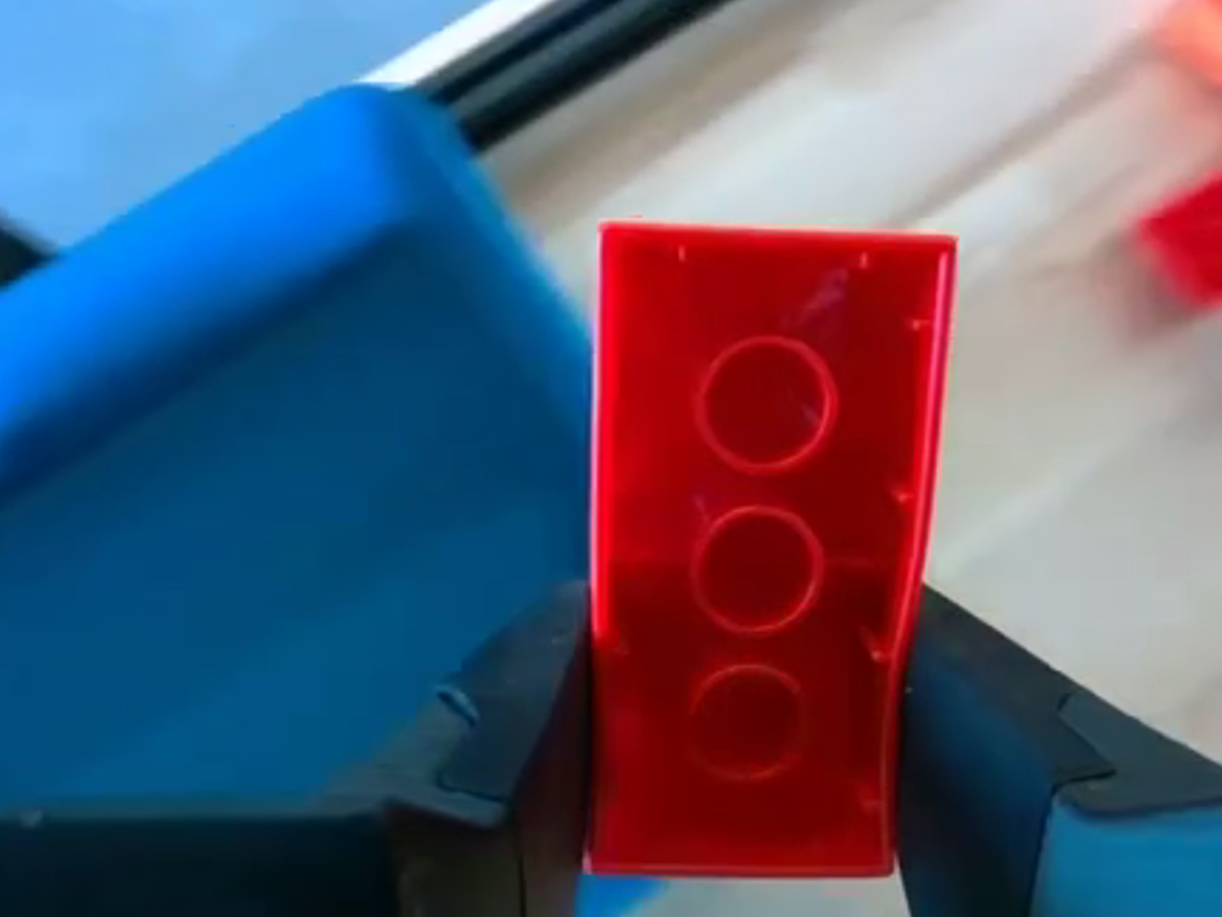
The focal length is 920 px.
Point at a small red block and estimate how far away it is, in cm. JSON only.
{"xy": [770, 329], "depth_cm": 8.5}
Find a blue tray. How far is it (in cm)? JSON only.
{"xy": [142, 536], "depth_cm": 25.8}
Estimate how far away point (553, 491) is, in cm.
25.9
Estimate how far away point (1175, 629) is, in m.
0.248
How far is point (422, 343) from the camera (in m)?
0.269
